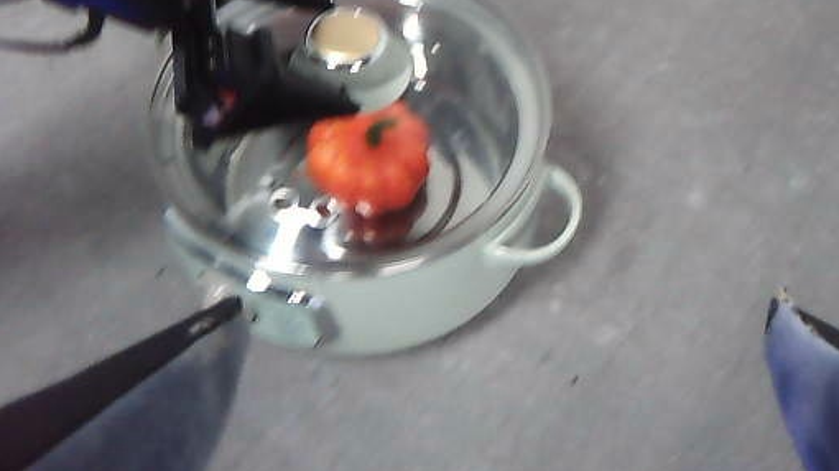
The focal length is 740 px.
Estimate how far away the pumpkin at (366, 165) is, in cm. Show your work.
True span ≈ 7.8 cm
Opposite edges: (309, 178), (428, 151)
Span in the image = √((428 - 309)² + (178 - 151)²) = 122 px
Distance = focal length × true span / span in the image = 740 × 7.8 / 122 = 47.3 cm
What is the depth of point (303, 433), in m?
0.475
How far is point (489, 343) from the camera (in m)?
0.517
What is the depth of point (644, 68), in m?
0.666
